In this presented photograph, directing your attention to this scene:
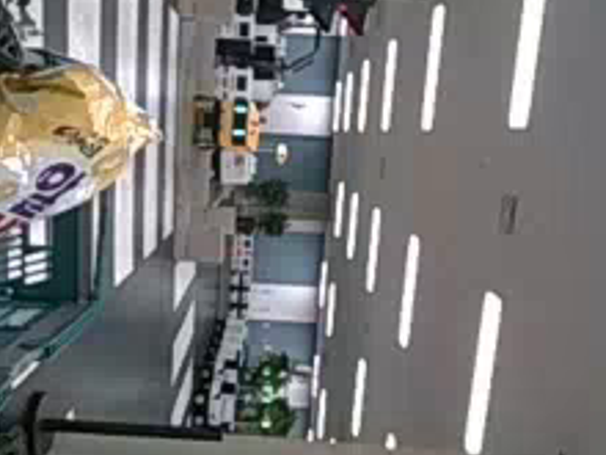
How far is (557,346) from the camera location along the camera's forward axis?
11.162 feet

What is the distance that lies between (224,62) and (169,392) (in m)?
4.769

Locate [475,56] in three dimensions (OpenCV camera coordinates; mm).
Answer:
(1415, -1418, 5176)

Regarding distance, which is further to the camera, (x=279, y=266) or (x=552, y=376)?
(x=279, y=266)

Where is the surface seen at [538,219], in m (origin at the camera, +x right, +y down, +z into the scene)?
(1.423, -0.045, 3.783)

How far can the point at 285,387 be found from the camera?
9656 millimetres

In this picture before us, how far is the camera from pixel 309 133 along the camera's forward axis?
390.13 inches

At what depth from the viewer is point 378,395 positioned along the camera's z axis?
7596 millimetres

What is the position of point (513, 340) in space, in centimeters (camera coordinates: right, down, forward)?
(135.7, 73.9, 398.2)

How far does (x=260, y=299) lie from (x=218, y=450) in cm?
711.0

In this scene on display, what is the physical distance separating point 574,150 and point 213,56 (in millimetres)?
5901

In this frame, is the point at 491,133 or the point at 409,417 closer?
the point at 491,133

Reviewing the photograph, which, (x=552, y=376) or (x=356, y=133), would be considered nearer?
(x=552, y=376)

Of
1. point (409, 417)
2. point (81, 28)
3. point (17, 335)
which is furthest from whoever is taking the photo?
point (409, 417)

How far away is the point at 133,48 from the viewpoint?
13.787 feet

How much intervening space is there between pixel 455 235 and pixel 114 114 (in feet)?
16.763

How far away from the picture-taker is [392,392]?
701.7 centimetres

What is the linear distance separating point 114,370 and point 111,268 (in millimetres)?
817

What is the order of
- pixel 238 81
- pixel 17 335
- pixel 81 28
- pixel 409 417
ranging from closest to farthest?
pixel 17 335 < pixel 81 28 < pixel 409 417 < pixel 238 81

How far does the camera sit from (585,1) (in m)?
3.424

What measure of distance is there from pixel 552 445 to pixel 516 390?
0.517 metres

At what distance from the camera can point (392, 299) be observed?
7377 millimetres

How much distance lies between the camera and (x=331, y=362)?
9.218 meters
